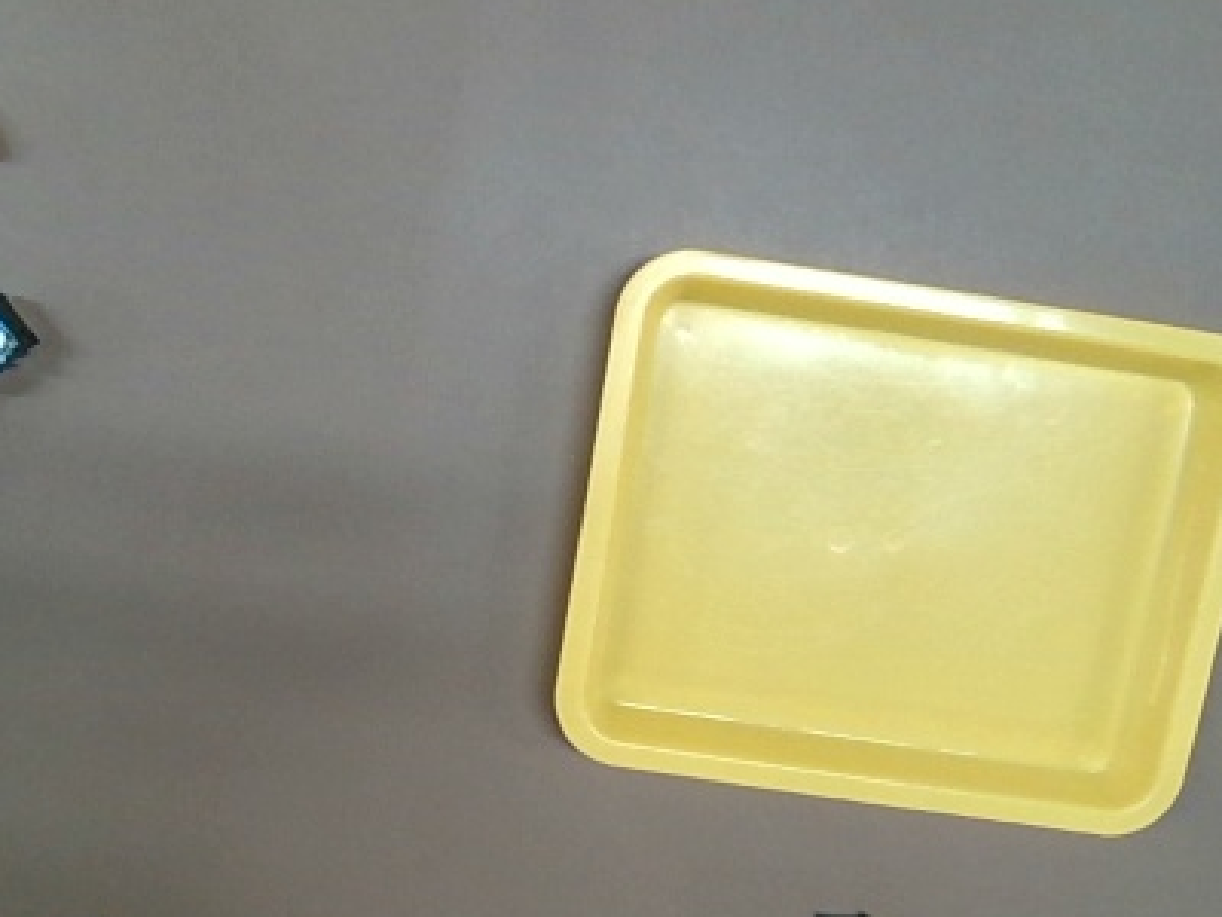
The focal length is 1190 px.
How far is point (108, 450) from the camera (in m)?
0.611
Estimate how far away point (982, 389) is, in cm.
60.9
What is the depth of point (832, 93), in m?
0.586
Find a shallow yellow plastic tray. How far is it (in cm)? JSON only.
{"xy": [908, 548], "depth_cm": 62.1}
